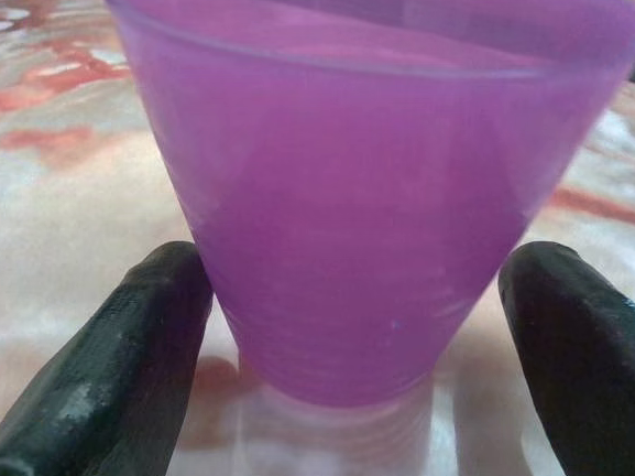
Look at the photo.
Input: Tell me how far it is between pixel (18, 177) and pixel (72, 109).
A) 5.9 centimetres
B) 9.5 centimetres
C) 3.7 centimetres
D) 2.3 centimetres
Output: A)
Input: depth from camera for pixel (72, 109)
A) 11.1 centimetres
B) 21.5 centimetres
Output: B)
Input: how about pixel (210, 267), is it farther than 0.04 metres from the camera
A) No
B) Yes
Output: B)
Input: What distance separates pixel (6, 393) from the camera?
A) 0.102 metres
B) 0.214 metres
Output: A)
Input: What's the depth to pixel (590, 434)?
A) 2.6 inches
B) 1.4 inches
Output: A)
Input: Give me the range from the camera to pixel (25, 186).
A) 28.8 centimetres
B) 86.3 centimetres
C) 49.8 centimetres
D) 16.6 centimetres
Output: D)
